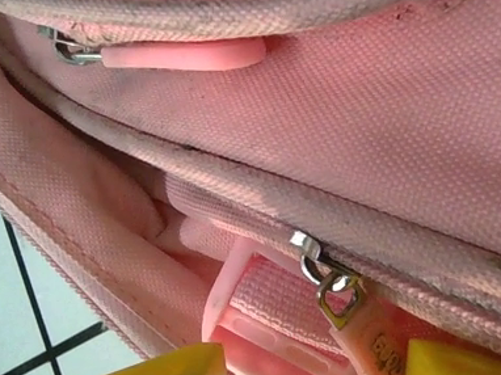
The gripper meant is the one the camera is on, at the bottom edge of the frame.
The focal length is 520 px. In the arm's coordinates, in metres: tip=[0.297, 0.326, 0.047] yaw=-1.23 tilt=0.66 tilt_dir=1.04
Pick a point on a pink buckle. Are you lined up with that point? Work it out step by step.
Pink buckle: at (278, 371)
Spot straight below the gripper: (314, 368)
Error right in the picture ≈ -0.002 m
Error up in the picture ≈ 0.002 m
Picture right, in the arm's axes = (cos(yaw), sin(yaw)) = (cos(-1.23), sin(-1.23)) = (0.334, -0.942)
Picture up, in the arm's axes = (-sin(yaw), cos(yaw)) = (0.942, 0.334)
Move = error right * picture right + error up * picture up = -0.002 * (0.334, -0.942) + 0.002 * (0.942, 0.334) = (0.001, 0.003) m
Target = tip + move = (0.297, 0.326) + (0.001, 0.003) = (0.298, 0.329) m
Distance to move = sqrt(0.001^2 + 0.003^2) = 0.003 m
Lined up (within 0.02 m)? 0.003 < 0.02, so yes
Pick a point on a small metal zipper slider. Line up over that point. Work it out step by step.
Small metal zipper slider: at (362, 329)
Spot straight below the gripper: (314, 368)
Error right in the picture ≈ 0.013 m
Error up in the picture ≈ 0.011 m
Picture right, in the arm's axes = (cos(yaw), sin(yaw)) = (cos(-1.23), sin(-1.23)) = (0.334, -0.942)
Picture up, in the arm's axes = (-sin(yaw), cos(yaw)) = (0.942, 0.334)
Move = error right * picture right + error up * picture up = 0.013 * (0.334, -0.942) + 0.011 * (0.942, 0.334) = (0.015, -0.009) m
Target = tip + move = (0.297, 0.326) + (0.015, -0.009) = (0.312, 0.317) m
Distance to move = sqrt(0.015^2 + (-0.009)^2) = 0.017 m
Lined up before the move (within 0.02 m)? 0.017 < 0.02, so yes
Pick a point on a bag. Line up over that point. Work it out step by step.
Bag: at (462, 112)
Spot straight below the gripper: (314, 368)
Error right in the picture ≈ 0.029 m
Error up in the picture ≈ 0.043 m
Picture right, in the arm's axes = (cos(yaw), sin(yaw)) = (cos(-1.23), sin(-1.23)) = (0.334, -0.942)
Picture up, in the arm's axes = (-sin(yaw), cos(yaw)) = (0.942, 0.334)
Move = error right * picture right + error up * picture up = 0.029 * (0.334, -0.942) + 0.043 * (0.942, 0.334) = (0.050, -0.013) m
Target = tip + move = (0.297, 0.326) + (0.050, -0.013) = (0.347, 0.313) m
Distance to move = sqrt(0.050^2 + (-0.013)^2) = 0.052 m
Lined up before the move (within 0.02 m)? 0.052 >= 0.02, so no
